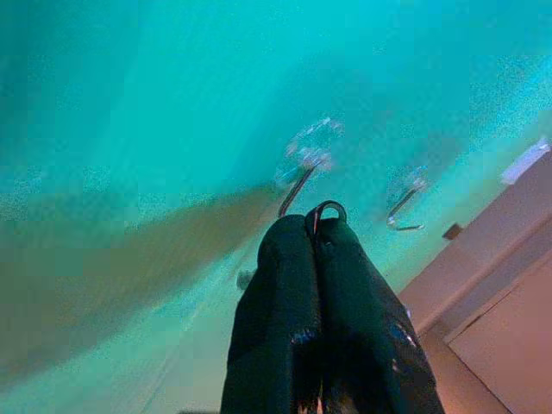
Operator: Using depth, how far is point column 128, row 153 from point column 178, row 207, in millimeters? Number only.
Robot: 22
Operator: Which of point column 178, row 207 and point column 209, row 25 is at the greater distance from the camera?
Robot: point column 178, row 207
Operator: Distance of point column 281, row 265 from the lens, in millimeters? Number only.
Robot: 79
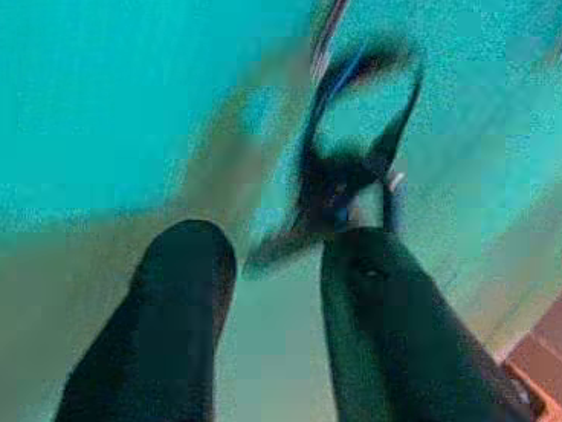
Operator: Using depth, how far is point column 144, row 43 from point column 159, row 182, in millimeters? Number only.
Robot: 26
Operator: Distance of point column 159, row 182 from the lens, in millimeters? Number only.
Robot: 101
